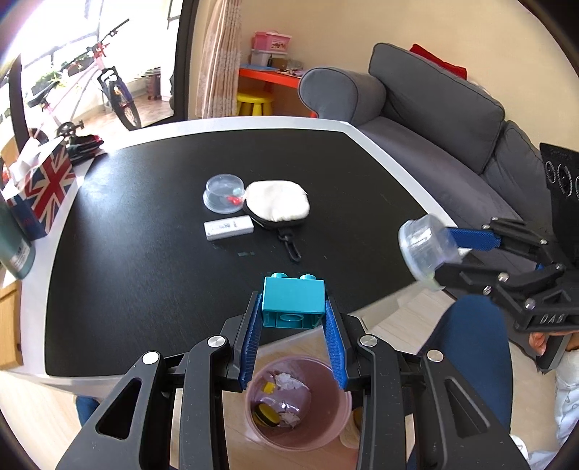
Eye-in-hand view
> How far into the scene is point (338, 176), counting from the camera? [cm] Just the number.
38.8
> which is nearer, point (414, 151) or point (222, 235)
point (222, 235)
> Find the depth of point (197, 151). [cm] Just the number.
36.3
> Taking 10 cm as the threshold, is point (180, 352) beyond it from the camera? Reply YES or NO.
YES
